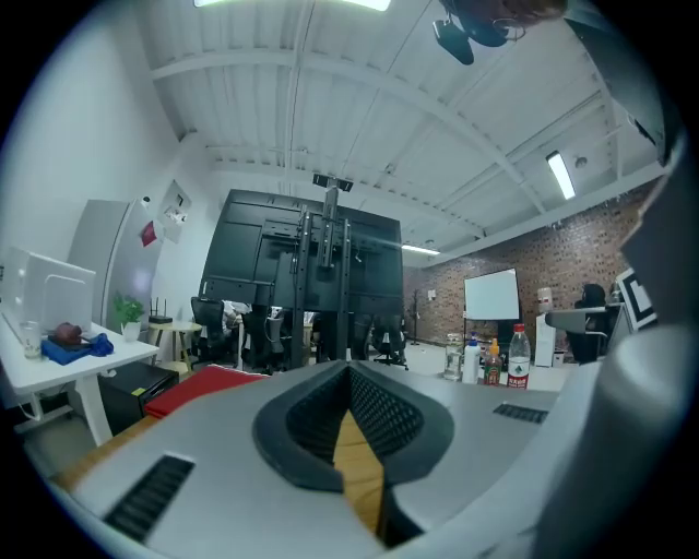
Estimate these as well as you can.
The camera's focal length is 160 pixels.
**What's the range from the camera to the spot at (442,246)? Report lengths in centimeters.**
483.8 cm.

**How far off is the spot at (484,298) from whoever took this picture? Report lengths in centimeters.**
291.9 cm.

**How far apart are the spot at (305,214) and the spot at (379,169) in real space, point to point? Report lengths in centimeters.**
203.4 cm.

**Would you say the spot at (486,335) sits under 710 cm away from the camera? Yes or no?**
Yes.

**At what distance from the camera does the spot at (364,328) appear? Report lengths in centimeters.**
171.0 cm.

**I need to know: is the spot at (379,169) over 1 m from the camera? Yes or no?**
Yes.

